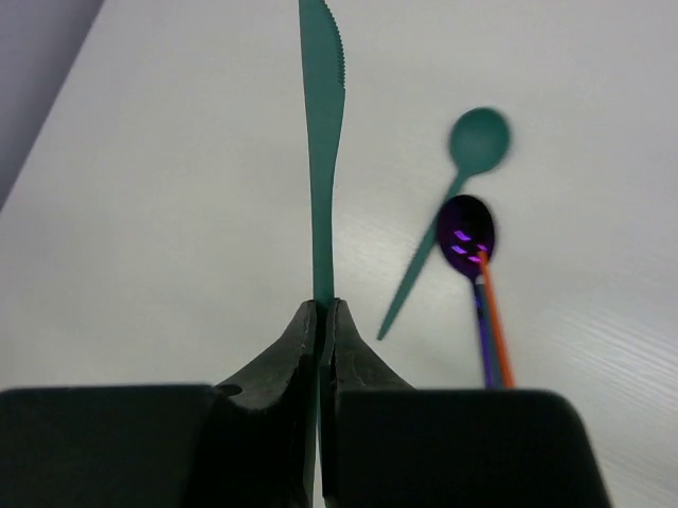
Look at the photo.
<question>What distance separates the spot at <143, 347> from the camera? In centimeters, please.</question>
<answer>About 34.5 cm from the camera.</answer>
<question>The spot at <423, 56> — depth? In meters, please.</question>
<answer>Maybe 0.311 m.</answer>
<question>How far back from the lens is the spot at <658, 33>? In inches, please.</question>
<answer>Roughly 10.5 in from the viewpoint.</answer>
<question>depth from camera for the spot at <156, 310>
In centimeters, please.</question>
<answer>Estimated at 34.7 cm.</answer>
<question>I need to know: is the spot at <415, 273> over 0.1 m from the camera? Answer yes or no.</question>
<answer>Yes.</answer>
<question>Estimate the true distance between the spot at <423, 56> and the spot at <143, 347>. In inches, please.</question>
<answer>About 12.6 in apart.</answer>
